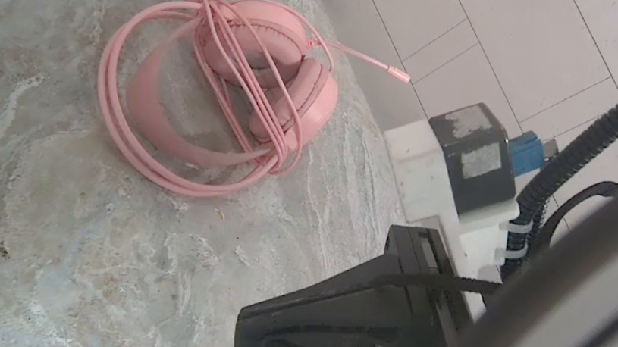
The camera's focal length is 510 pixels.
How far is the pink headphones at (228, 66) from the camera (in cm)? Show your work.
Real size ≈ 18.2 cm
Edge pixels: (180, 2), (297, 158)
Size in the image = √((297 - 180)² + (158 - 2)²) = 195 px
Depth = focal length × real size / size in the image = 510 × 18.2 / 195 = 47.6 cm
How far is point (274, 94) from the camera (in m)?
0.51
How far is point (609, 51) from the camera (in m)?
0.66
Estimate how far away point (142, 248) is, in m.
0.41
